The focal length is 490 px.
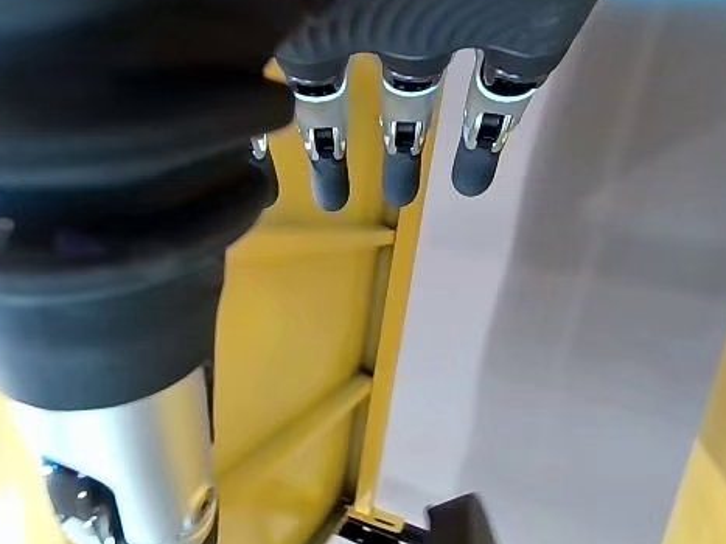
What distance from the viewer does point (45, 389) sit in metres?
0.063

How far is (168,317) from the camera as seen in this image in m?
0.062

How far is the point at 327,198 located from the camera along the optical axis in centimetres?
19.9

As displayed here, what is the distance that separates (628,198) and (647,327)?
16.5 centimetres

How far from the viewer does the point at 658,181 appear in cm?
58.4

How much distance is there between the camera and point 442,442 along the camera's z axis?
2.511 feet

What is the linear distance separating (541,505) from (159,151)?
804mm

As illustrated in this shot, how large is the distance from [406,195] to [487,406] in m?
0.598

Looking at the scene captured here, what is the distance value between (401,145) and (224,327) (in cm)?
17.4

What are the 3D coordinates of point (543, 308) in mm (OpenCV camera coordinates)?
(247, 50, 667)

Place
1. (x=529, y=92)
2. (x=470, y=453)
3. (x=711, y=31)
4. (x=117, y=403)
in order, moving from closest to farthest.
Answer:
1. (x=117, y=403)
2. (x=529, y=92)
3. (x=711, y=31)
4. (x=470, y=453)

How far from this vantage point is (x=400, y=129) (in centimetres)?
16.7

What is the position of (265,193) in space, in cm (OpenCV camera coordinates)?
(-1.4, -1.1, 6.9)

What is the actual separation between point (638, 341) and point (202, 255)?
68.1 cm

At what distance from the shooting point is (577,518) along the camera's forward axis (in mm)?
695

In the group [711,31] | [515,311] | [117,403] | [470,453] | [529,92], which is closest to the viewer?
[117,403]

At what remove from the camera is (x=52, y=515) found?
0.599 ft

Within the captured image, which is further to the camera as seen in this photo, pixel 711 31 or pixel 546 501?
pixel 546 501

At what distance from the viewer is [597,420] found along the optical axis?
2.166ft

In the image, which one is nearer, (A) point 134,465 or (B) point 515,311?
(A) point 134,465

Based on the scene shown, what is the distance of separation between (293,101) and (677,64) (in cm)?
65.0

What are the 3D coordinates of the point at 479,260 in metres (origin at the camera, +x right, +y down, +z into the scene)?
(0.166, -0.017, 0.692)

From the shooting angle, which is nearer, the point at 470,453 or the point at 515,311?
the point at 515,311
